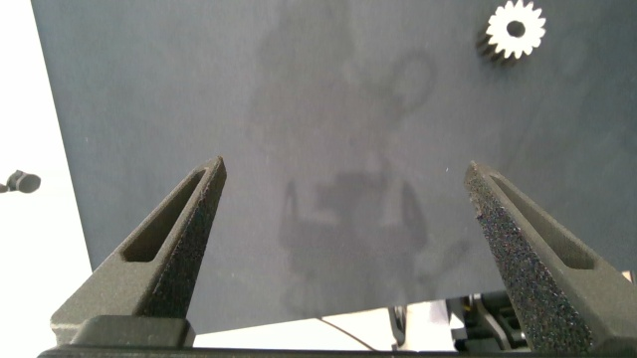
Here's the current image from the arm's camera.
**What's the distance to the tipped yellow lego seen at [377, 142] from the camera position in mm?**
There isn't a tipped yellow lego in this view.

**At which pixel can you see the small silver blunt-toothed metal gear, and how far away, in mm?**
[516, 29], 258 millimetres

**In the actual world, the spot at pixel [535, 134] is how far from the spot at pixel [251, 20] in mm?**
about 273 millimetres

**I'd like the distance from the camera to the dark mat seen at [318, 118]. Measure in mm.**
about 295 millimetres

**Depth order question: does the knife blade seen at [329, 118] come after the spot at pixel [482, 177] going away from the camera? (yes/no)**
This photo doesn't show any knife blade.

**Quick one: the spot at pixel [67, 319] nearer the lens than the spot at pixel [344, 199]? (yes/no)**
yes

